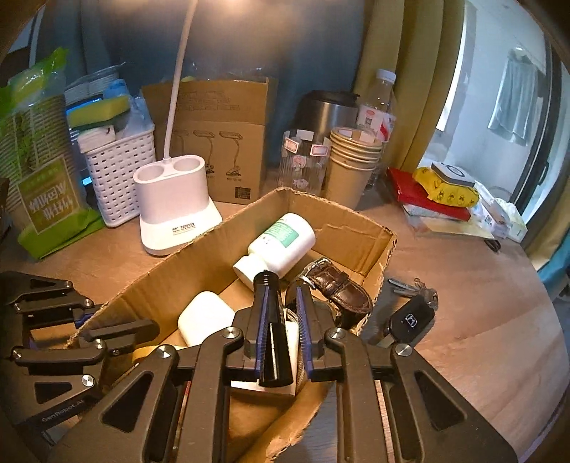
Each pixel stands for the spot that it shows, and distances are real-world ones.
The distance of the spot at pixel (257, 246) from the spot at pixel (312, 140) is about 0.186 meters.
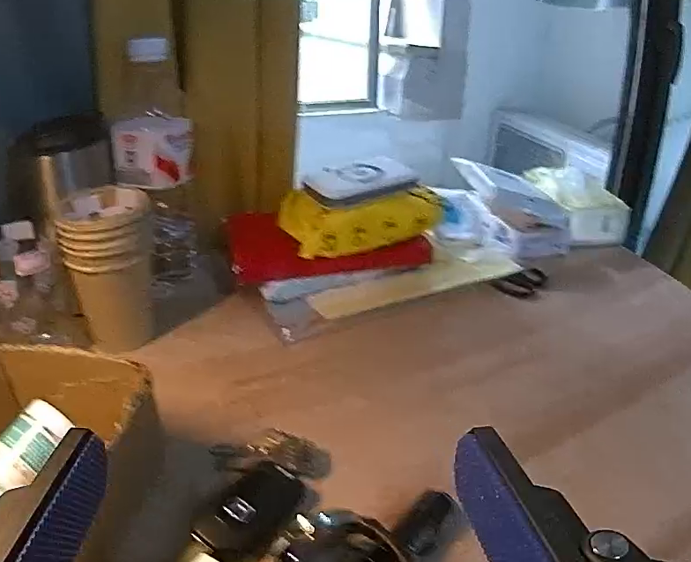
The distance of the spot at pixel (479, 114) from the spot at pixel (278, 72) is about 2.093 meters.
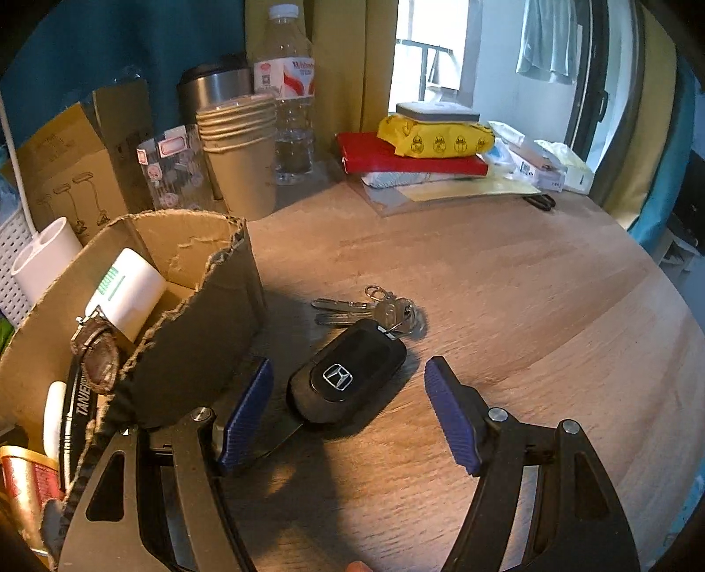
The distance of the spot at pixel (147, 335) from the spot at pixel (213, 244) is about 0.081 meters.
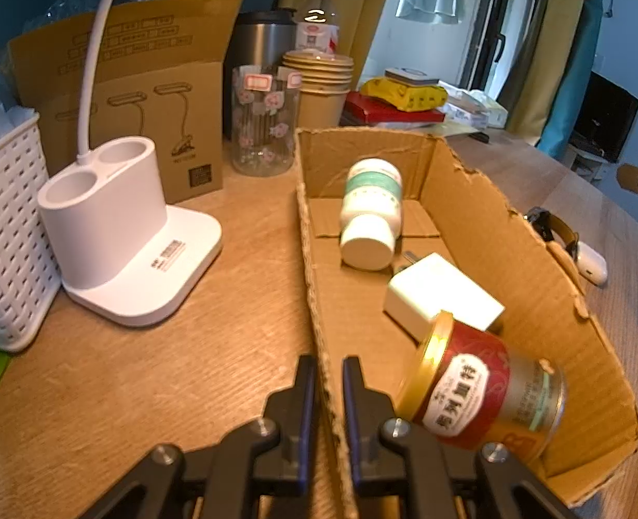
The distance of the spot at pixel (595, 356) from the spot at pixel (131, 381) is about 0.225 meters.
